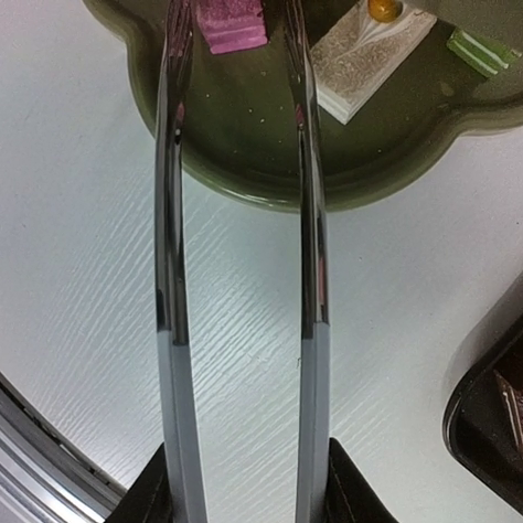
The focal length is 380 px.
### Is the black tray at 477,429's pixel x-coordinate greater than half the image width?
yes

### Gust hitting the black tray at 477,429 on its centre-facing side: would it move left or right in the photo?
right

